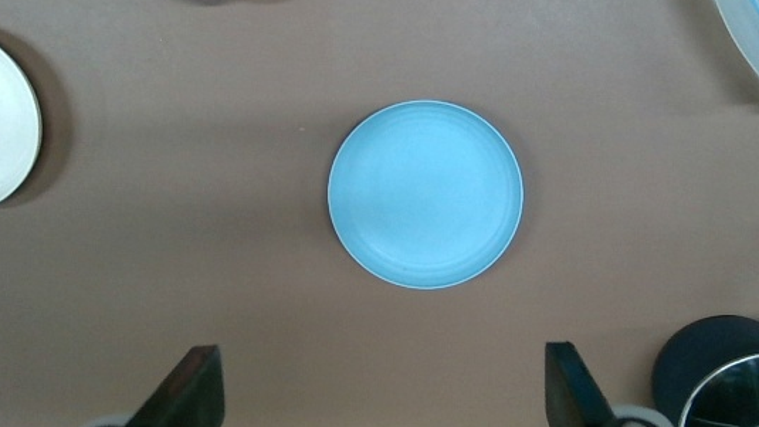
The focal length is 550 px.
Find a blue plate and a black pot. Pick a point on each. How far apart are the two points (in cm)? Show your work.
Blue plate: at (426, 196), depth ~ 57.8 cm
Black pot: at (758, 405), depth ~ 57.2 cm
Offset across the image ~ 41.3 cm
Depth offset = 57.8 - 57.2 = 0.6 cm
Distance = sqrt(offset across the image**2 + depth offset**2) = sqrt(41.3**2 + 0.6**2) = 41.3 cm
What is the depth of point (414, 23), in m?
0.552
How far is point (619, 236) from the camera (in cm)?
58.2
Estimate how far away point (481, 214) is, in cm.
57.9
